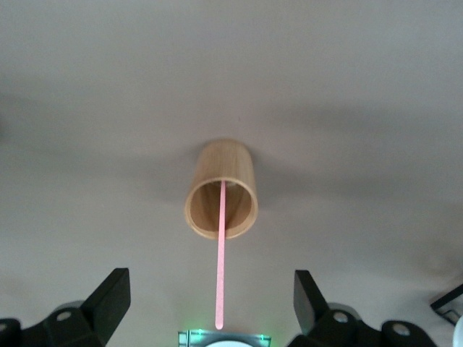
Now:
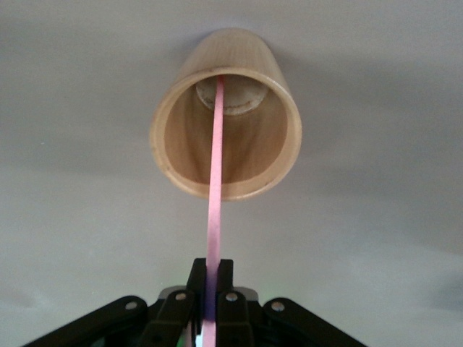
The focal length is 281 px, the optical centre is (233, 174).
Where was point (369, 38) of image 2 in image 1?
[305, 142]
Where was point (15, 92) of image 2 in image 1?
[91, 176]
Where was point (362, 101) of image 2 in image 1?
[307, 176]
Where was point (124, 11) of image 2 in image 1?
[162, 132]
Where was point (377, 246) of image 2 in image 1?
[337, 274]
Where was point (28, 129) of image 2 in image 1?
[95, 198]
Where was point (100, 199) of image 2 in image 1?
[136, 244]
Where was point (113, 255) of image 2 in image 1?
[141, 287]
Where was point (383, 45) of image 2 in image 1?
[313, 145]
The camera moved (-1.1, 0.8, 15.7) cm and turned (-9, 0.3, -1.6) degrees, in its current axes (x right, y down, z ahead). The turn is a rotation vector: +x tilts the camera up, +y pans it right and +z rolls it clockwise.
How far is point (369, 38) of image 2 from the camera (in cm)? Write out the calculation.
Match in image 1: (305, 142)
Lens distortion: small
Corrected for the turn = (305, 142) rotated by (9, -0.3, 1.6) degrees = (307, 98)
Parallax in x = 307 - 369 = -62 px
Pixels from centre = 307 - 233 = 74 px
Depth = (focal length · move right - pixels from centre · move ahead) / parallax = (281 · (-1.1) - 74 · 15.7) / (-62) = (-309.1 - 1161.8) / (-62) = -1470.9 / (-62) = 23.7 cm
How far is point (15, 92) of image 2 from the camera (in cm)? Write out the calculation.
Match in image 1: (91, 176)
Lens distortion: small
Corrected for the turn = (91, 176) rotated by (9, -0.3, 1.6) degrees = (88, 127)
Parallax in x = 88 - 15 = 73 px
Pixels from centre = 88 - 233 = -145 px
Depth = (focal length · move right - pixels from centre · move ahead) / parallax = (281 · (-1.1) - (-145) · 15.7) / 73 = (-309.1 - (-2276.5)) / 73 = 1967.4 / 73 = 27.0 cm
